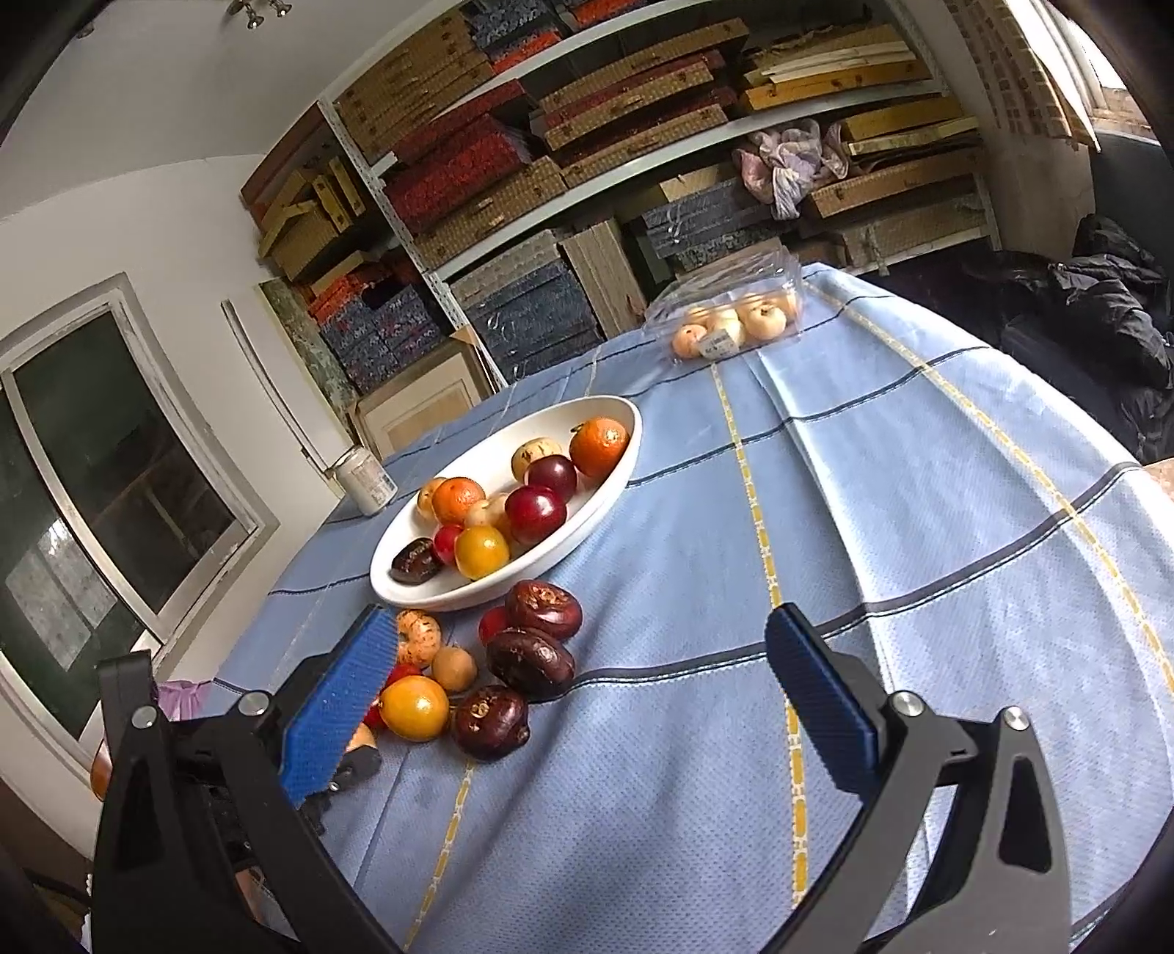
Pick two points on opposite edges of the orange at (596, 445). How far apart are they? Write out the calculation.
Real size ≈ 4.4 cm
Edges: (581, 471), (612, 419)
Apparent size = sqrt((612 - 581)^2 + (471 - 419)^2) = 61 px
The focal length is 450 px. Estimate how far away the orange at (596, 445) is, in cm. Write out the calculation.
Distance = focal length * real size / apparent size = 450 * 4.4 / 61 = 32.5 cm
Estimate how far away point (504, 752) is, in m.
0.18
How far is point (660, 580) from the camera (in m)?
0.24
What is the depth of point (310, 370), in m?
1.55
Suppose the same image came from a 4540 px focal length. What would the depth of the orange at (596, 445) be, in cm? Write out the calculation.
Distance = focal length * real size / apparent size = 4540 * 4.4 / 61 = 327.5 cm
